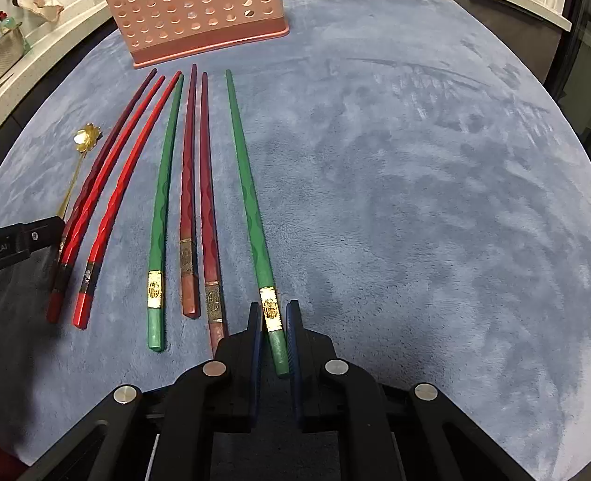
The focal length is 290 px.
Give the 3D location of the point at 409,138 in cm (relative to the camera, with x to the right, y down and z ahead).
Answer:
(7.4, -6.6, 16.9)

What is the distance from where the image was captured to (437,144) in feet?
0.54

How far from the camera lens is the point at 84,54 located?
411 mm

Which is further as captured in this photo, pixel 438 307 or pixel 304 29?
pixel 304 29

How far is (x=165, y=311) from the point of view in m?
0.13

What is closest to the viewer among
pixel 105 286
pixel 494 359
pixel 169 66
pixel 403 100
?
pixel 494 359

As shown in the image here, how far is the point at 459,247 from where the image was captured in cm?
13.3

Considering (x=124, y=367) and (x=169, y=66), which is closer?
(x=124, y=367)

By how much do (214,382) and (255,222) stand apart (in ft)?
0.30

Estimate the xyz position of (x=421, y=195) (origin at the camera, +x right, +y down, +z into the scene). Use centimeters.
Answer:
(7.0, -2.4, 14.9)

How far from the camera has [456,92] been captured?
193 mm

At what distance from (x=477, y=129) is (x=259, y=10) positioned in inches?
9.22

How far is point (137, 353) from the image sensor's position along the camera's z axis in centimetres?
12.1

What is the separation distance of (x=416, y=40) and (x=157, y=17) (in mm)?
276

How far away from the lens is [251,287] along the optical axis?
5.25 inches

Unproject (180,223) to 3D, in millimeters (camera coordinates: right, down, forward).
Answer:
(-64, -9, 154)

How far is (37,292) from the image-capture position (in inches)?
5.51

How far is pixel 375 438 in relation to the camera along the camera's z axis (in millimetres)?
50

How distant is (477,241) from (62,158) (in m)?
0.34

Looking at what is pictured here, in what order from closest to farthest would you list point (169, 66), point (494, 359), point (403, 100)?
point (494, 359), point (403, 100), point (169, 66)

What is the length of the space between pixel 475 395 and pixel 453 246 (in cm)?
7.4

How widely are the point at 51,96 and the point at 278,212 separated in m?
0.46
